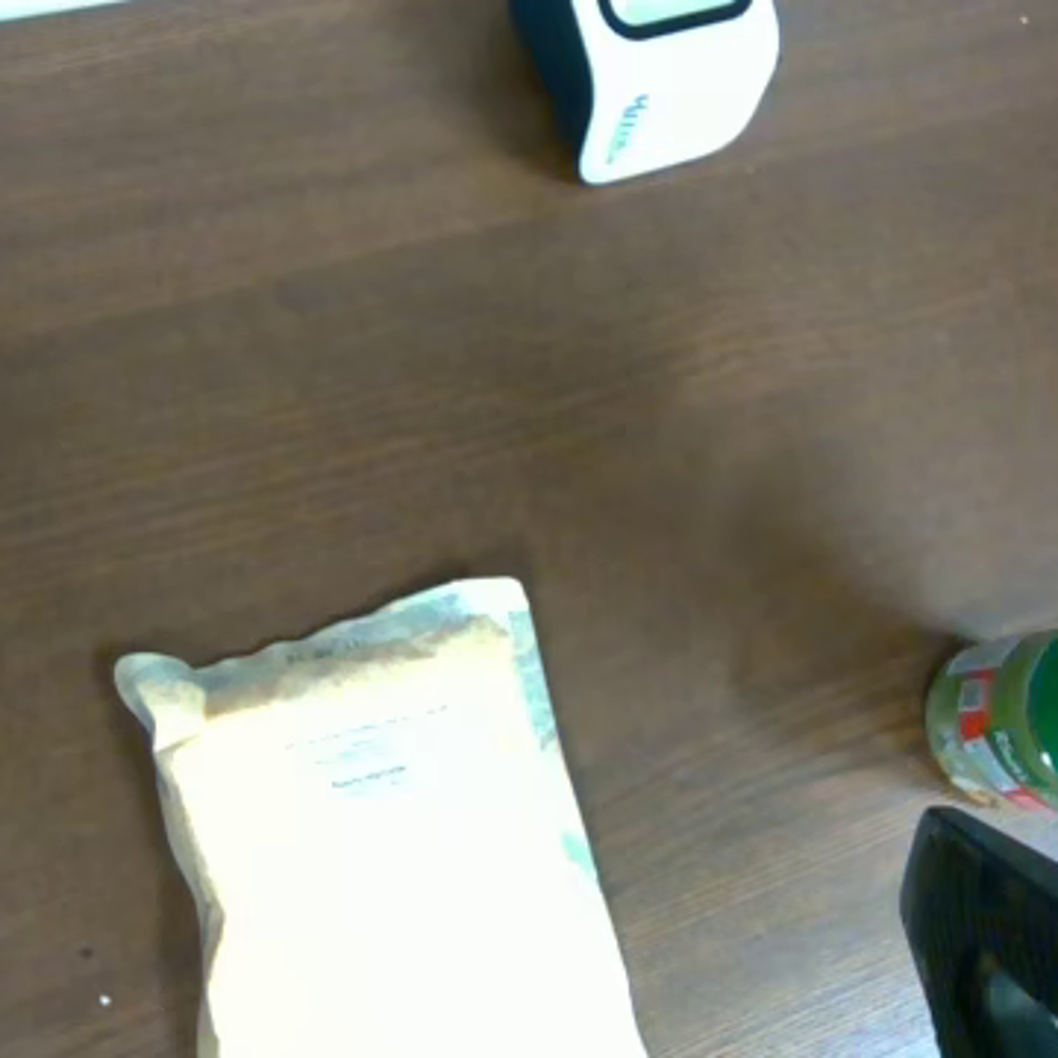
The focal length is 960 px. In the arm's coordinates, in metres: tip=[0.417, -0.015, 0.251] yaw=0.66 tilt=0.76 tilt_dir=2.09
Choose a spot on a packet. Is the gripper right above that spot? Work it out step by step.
Packet: at (362, 777)
Where the gripper would land: (341, 833)
Error right in the image: about 0.007 m
Error up in the image: about 0.019 m
Image right, in the arm's axes = (cos(yaw), sin(yaw)) = (cos(0.66), sin(0.66)) = (0.790, 0.613)
Image up, in the arm's axes = (-sin(yaw), cos(yaw)) = (-0.613, 0.790)
Move = error right * image right + error up * image up = 0.007 * (0.790, 0.613) + 0.019 * (-0.613, 0.790) = (-0.006, 0.019) m
Goal = tip + move = (0.417, -0.015) + (-0.006, 0.019) = (0.411, 0.004) m
Distance to move = sqrt((-0.006)^2 + 0.019^2) = 0.01992 m
Lined up (within 0.02 m)? 0.01992 < 0.02, so yes
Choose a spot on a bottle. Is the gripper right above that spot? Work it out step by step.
Bottle: at (1041, 745)
Where the gripper would land: (341, 833)
Error right in the image: about 0.235 m
Error up in the image: about 0.030 m
Image right, in the arm's axes = (cos(yaw), sin(yaw)) = (cos(0.66), sin(0.66)) = (0.790, 0.613)
Image up, in the arm's axes = (-sin(yaw), cos(yaw)) = (-0.613, 0.790)
Move = error right * image right + error up * image up = 0.235 * (0.790, 0.613) + 0.030 * (-0.613, 0.790) = (0.167, 0.168) m
Goal = tip + move = (0.417, -0.015) + (0.167, 0.168) = (0.584, 0.153) m
Distance to move = sqrt(0.167^2 + 0.168^2) = 0.237 m
Lined up (within 0.02 m)? 0.237 >= 0.02, so no
